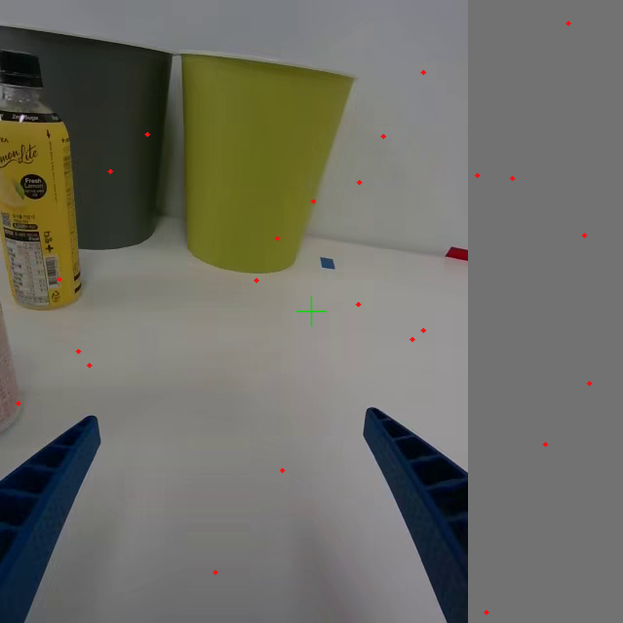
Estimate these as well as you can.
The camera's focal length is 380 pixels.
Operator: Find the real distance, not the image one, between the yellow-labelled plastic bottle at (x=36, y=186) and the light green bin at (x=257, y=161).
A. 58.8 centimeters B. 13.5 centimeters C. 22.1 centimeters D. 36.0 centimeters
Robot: C. 22.1 centimeters
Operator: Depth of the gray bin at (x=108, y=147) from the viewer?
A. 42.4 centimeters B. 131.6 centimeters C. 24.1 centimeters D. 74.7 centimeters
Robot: A. 42.4 centimeters
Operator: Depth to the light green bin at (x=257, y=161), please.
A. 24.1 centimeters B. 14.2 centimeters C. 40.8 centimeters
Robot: C. 40.8 centimeters
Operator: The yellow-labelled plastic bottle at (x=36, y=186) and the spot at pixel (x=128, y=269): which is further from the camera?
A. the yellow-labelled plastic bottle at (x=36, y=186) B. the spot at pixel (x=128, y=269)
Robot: B. the spot at pixel (x=128, y=269)
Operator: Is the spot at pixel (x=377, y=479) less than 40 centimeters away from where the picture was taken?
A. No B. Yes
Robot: B. Yes
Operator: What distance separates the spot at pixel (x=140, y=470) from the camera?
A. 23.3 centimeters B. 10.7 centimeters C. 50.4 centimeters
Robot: A. 23.3 centimeters
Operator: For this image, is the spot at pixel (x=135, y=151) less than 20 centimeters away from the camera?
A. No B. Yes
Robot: A. No
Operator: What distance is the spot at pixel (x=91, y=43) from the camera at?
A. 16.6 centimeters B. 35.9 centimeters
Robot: B. 35.9 centimeters
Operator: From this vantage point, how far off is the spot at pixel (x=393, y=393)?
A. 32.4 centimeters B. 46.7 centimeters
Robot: A. 32.4 centimeters
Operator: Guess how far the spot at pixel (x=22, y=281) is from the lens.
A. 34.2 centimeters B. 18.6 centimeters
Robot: A. 34.2 centimeters
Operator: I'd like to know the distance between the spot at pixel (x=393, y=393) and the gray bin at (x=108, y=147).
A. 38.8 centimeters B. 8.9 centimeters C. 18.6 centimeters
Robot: A. 38.8 centimeters
